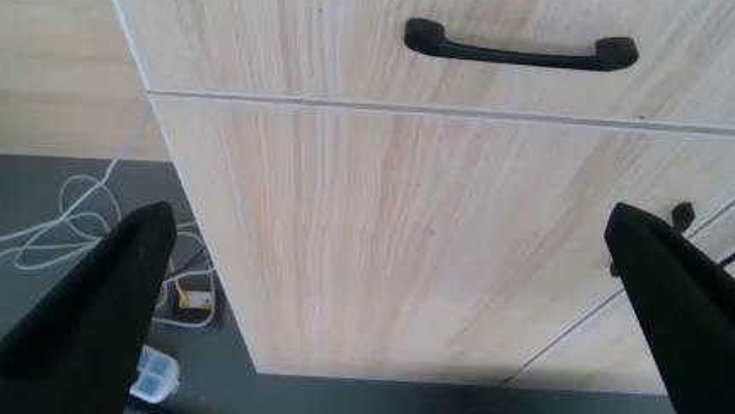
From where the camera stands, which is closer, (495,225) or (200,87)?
(200,87)

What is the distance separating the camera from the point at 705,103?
0.332m

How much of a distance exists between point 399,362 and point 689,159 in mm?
529

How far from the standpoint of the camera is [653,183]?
402 millimetres

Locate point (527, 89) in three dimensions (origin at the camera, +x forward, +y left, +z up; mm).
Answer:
(324, -91, 66)

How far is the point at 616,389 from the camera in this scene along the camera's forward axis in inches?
36.20

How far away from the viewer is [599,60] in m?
0.290

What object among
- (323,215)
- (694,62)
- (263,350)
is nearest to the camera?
(694,62)

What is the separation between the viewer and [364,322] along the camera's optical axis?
0.663m

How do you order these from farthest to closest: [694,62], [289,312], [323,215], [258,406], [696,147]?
[258,406], [289,312], [323,215], [696,147], [694,62]

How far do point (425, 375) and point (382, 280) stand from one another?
0.377m

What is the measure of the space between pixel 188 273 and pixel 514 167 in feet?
2.363

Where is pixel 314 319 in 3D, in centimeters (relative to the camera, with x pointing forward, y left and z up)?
(65.3, 6.4, -13.4)

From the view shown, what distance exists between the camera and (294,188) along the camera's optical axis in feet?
1.354

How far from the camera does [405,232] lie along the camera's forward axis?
47.1 cm

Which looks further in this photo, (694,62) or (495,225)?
(495,225)

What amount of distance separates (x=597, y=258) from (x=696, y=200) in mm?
108

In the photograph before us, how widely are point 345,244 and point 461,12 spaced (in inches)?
10.08

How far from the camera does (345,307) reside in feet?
2.033

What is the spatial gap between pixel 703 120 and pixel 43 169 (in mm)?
1057

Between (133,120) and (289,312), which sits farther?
(133,120)

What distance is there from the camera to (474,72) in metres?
0.312

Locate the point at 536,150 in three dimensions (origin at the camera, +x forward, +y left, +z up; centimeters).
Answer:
(37.3, -11.0, 3.6)
